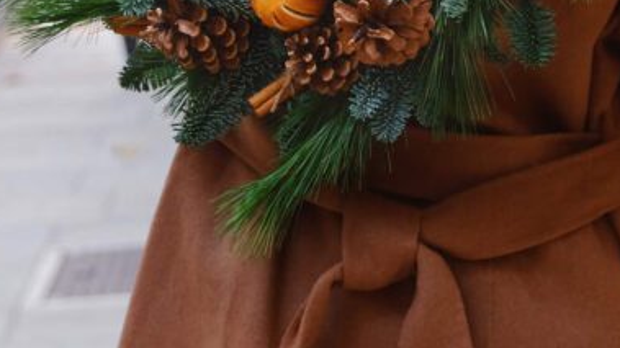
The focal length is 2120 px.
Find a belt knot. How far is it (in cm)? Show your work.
Pixel: (378, 239)
Edge pixels: (372, 290), (385, 195)
Size in pixels = √((385 − 372)² + (290 − 195)²) = 96 px
True size ≈ 6.7 cm
Depth = focal length × true size / size in pixels = 2120 × 6.7 / 96 = 148.0 cm
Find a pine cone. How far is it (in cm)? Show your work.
Pixel: (197, 35)
Edge pixels: (144, 18), (247, 49)
Size in pixels = √((247 − 144)² + (49 − 18)²) = 108 px
True size ≈ 7.1 cm
Depth = focal length × true size / size in pixels = 2120 × 7.1 / 108 = 139.4 cm
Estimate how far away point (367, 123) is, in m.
1.409
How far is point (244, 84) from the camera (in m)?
1.448
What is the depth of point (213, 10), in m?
1.417
